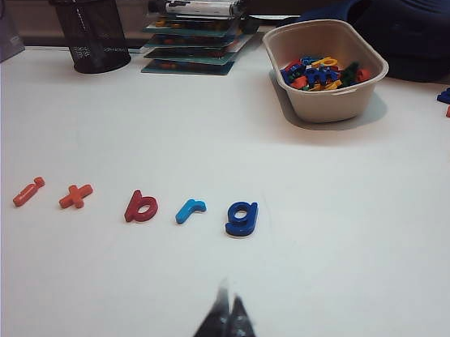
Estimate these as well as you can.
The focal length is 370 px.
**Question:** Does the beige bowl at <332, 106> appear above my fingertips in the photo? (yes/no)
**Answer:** Yes

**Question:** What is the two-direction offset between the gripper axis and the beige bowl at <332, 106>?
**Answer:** Right: 0.073 m / down: 0.066 m

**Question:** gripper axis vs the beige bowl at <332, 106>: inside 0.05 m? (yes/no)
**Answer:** No

